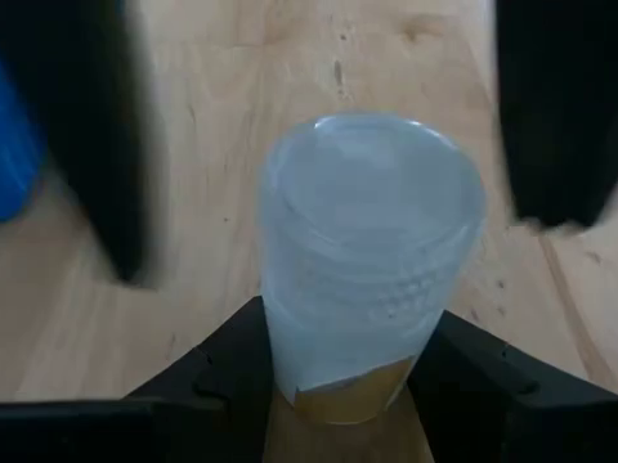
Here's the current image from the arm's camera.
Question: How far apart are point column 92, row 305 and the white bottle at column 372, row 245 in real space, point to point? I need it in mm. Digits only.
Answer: 74

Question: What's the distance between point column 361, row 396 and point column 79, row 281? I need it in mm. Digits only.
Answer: 72

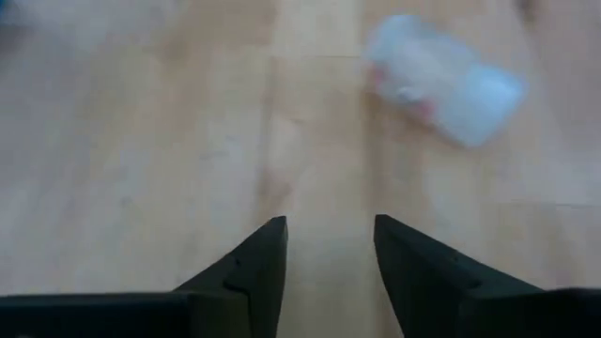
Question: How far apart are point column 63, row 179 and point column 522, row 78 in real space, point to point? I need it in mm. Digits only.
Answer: 226

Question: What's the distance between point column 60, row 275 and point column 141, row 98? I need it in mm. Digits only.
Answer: 85

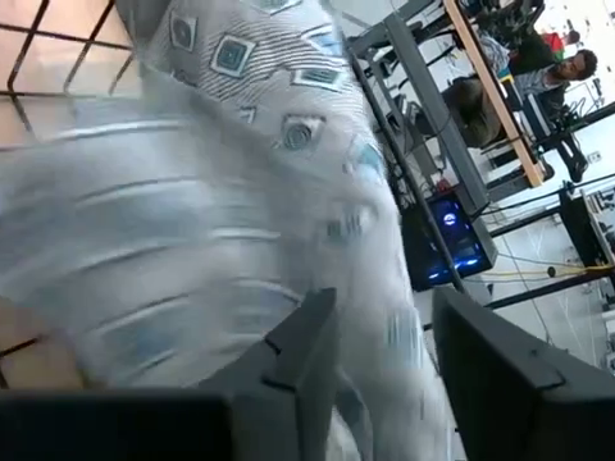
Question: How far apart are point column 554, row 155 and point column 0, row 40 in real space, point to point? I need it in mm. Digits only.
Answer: 2462

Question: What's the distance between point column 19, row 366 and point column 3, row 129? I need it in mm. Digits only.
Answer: 98

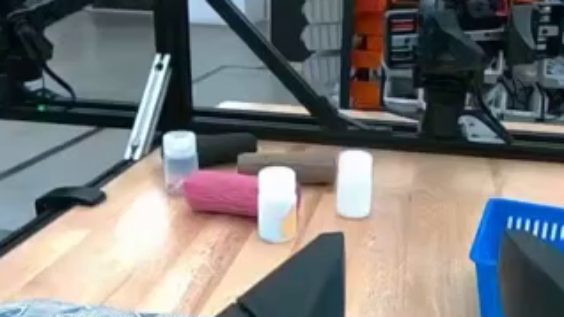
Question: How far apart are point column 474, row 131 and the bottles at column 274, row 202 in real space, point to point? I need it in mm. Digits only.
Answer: 362

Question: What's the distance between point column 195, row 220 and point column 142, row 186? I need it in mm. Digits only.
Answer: 106

